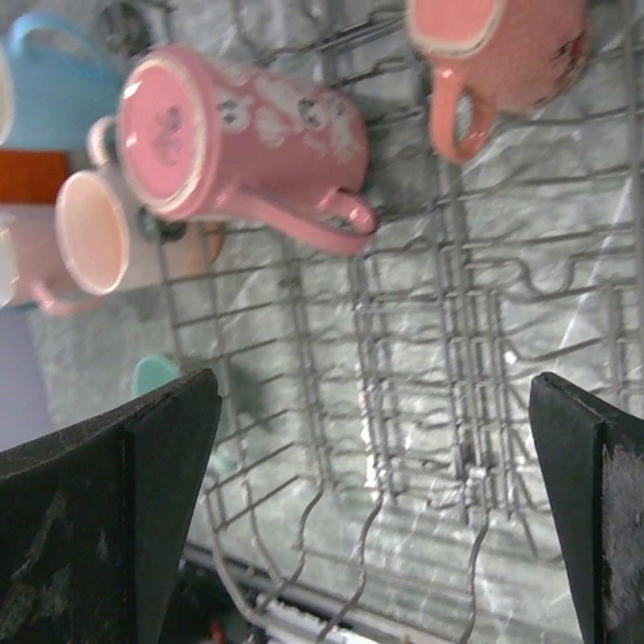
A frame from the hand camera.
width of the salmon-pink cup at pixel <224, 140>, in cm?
Looks like 8.2 centimetres.

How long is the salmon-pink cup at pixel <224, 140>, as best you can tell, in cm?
14.0 centimetres end to end.

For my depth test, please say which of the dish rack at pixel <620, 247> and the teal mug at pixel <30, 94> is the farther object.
It would be the teal mug.

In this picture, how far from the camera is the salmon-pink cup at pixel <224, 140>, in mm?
Close to 249 millimetres.

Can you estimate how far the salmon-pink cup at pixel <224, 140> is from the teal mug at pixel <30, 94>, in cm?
It comes to 24.4 centimetres.

